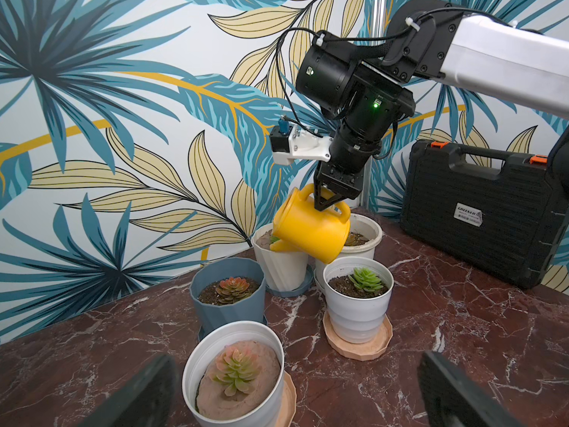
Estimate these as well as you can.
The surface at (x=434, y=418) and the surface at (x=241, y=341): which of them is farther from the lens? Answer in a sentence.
As for the surface at (x=434, y=418) and the surface at (x=241, y=341), the farther away is the surface at (x=241, y=341).

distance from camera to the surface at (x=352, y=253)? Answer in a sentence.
The distance from the camera to the surface at (x=352, y=253) is 52.9 cm.

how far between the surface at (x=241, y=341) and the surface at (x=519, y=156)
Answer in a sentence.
Measured in 3D, the distance from the surface at (x=241, y=341) to the surface at (x=519, y=156) is 67.8 cm.

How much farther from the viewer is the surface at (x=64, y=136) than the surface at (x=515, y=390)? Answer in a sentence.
The range offset of the surface at (x=64, y=136) beyond the surface at (x=515, y=390) is 13.5 cm.

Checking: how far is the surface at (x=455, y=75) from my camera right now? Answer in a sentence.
In this image, the depth of the surface at (x=455, y=75) is roughly 26.6 cm.

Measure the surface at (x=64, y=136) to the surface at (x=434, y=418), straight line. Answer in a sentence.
The vector from the surface at (x=64, y=136) to the surface at (x=434, y=418) has a length of 68.7 cm.

